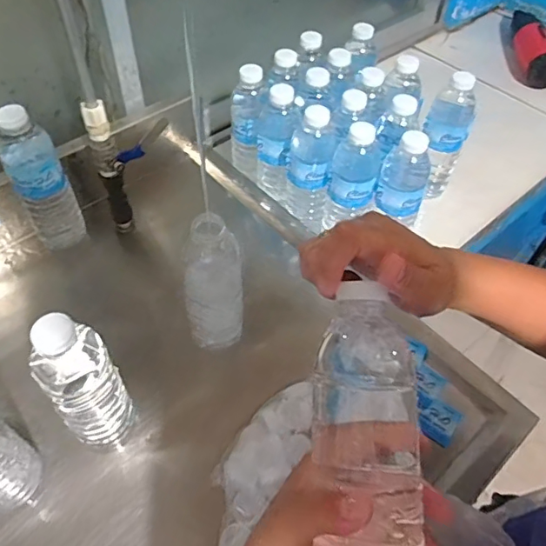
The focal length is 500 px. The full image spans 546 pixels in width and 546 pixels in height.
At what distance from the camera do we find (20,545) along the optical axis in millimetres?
505

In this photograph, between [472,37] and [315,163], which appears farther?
[472,37]

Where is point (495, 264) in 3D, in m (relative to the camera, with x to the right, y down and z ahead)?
(0.162, -0.008, 0.373)

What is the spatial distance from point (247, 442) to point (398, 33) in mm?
960

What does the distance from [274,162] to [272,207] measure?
7.3cm

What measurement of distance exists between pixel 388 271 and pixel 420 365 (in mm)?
346

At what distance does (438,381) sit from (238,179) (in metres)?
0.40

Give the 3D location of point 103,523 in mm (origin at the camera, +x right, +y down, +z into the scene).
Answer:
(-167, 242, 507)

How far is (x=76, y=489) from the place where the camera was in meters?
0.52

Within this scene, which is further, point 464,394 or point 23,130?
point 464,394

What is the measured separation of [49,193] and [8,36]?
26.2 cm

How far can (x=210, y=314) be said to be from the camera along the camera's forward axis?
0.53 meters

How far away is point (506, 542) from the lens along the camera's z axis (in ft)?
0.94

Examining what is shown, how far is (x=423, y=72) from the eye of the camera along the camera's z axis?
3.451 ft

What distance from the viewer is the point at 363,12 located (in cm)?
114.4

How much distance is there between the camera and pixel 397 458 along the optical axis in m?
0.31

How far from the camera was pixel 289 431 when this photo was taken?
0.52m

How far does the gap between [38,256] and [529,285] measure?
586 millimetres

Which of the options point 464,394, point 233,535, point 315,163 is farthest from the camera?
point 315,163

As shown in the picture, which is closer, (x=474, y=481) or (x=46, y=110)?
(x=474, y=481)

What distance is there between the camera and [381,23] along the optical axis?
45.84 inches

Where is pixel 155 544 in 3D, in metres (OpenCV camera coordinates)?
(-0.115, 0.259, 0.503)

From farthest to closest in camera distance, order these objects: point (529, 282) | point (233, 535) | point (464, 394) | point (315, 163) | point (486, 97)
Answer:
point (486, 97) → point (315, 163) → point (464, 394) → point (233, 535) → point (529, 282)
